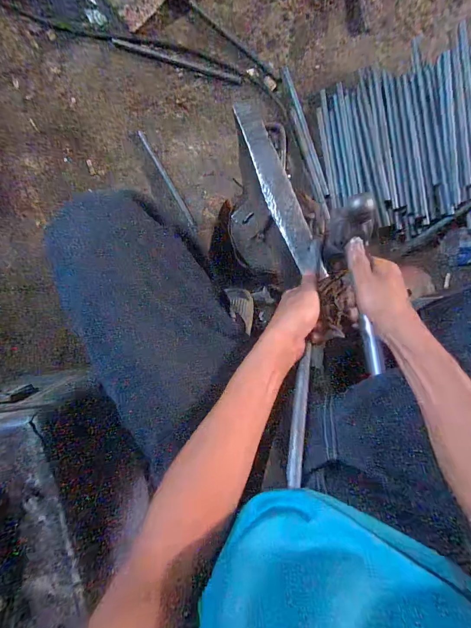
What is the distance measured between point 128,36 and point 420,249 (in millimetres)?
940

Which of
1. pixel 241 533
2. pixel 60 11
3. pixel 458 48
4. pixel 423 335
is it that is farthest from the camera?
pixel 60 11

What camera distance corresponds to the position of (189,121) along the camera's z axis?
815mm

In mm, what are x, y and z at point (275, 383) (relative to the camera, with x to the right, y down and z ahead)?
(46, 80, 354)

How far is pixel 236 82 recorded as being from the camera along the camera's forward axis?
31.35 inches

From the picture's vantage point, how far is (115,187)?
819 mm

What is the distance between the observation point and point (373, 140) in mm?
771

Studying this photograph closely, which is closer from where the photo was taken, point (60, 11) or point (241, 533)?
point (241, 533)

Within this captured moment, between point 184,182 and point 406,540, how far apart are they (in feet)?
2.71

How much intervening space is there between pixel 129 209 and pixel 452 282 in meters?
0.88

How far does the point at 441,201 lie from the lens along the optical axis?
29.34 inches

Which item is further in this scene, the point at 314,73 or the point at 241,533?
the point at 314,73

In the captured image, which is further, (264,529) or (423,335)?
(423,335)

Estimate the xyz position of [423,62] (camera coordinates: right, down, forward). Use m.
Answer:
(0.448, -0.600, 0.738)

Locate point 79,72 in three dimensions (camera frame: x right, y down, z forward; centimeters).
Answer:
(-40.9, -63.2, 81.0)

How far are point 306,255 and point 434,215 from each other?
1.647 ft

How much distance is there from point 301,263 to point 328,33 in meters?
0.74

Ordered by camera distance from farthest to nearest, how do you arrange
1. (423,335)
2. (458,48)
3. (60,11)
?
(60,11)
(458,48)
(423,335)

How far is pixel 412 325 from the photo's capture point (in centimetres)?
36.1

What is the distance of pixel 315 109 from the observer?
794mm

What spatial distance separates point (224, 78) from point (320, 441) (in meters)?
0.88

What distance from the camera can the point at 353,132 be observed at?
78.4 centimetres

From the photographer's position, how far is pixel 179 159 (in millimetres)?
824
